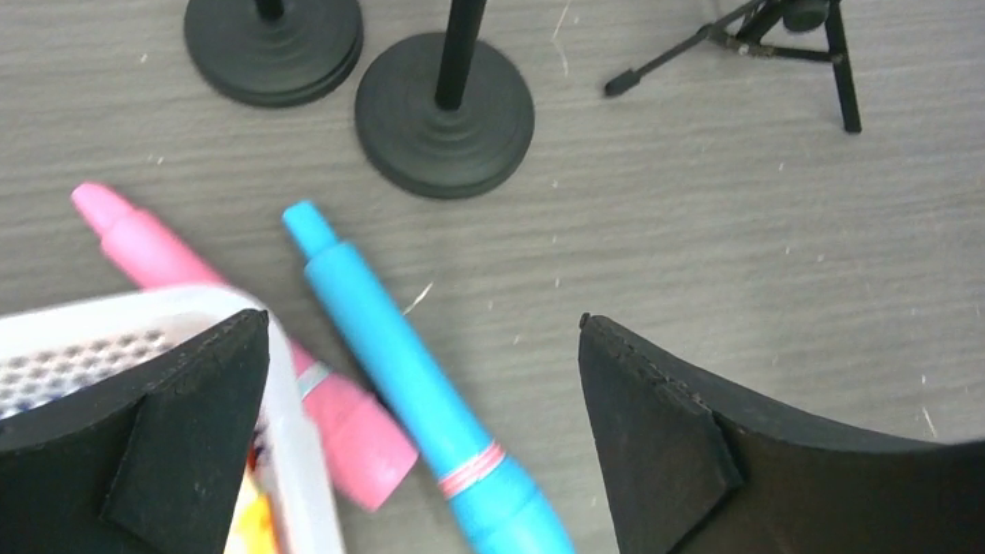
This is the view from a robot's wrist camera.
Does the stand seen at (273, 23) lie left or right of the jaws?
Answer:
Left, no doubt.
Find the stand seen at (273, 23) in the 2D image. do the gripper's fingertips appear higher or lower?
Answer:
In the 2D image, the gripper's fingertips appear lower than the stand seen at (273, 23).
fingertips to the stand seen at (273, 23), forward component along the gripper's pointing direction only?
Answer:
About 25.7cm.
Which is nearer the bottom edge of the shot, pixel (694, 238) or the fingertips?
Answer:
The fingertips are nearer the bottom of the shot than pixel (694, 238).
